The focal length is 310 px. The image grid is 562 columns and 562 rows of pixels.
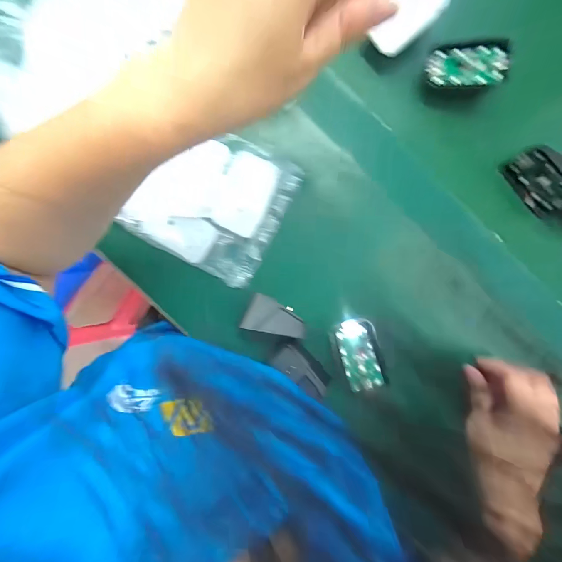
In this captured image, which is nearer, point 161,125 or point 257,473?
point 161,125

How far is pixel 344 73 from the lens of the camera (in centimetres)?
33.4

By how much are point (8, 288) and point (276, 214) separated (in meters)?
0.219

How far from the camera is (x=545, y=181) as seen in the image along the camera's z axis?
1.001 ft

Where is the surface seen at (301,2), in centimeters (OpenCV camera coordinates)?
(0.9, -11.8, 13.0)

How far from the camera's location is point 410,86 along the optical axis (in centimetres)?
32.0

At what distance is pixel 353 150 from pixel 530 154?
0.557 feet

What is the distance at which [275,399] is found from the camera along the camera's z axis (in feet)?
0.807

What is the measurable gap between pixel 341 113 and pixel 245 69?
0.715 ft

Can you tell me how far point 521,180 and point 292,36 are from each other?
309mm

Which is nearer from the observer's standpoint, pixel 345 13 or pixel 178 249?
pixel 345 13

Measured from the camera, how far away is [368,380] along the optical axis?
29.9cm

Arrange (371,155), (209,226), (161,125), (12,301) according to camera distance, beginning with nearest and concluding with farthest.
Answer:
(161,125), (12,301), (209,226), (371,155)

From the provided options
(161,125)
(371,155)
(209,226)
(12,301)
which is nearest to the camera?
(161,125)

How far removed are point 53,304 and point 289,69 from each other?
0.199 m

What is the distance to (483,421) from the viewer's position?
28.6 centimetres

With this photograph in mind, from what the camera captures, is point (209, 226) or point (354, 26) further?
point (209, 226)

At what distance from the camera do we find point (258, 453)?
20.1 cm

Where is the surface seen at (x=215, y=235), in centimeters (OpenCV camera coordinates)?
(-6.6, -4.6, 31.0)

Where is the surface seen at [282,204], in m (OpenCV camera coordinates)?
(0.002, -0.078, 0.315)

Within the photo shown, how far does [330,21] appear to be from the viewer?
149 mm

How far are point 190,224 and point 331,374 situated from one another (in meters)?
0.215

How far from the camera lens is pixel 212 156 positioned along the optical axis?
30.2 cm
